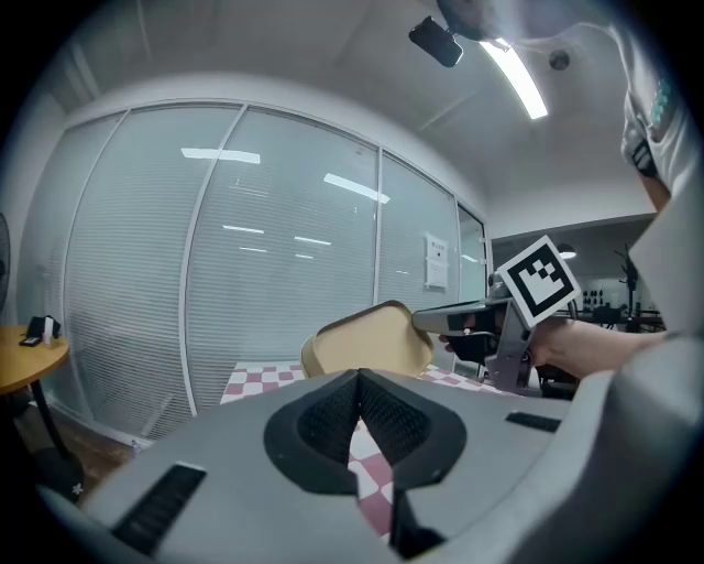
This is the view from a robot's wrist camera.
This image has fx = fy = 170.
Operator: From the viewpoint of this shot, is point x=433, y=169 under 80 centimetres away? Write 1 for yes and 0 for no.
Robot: 0
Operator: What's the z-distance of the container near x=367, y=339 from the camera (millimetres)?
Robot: 188
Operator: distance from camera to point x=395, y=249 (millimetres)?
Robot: 1199
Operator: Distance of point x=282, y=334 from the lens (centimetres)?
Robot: 82.8
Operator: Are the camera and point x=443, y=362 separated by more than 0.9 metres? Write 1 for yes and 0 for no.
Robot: 1
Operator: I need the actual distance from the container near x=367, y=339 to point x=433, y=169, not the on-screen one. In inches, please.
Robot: 82.1
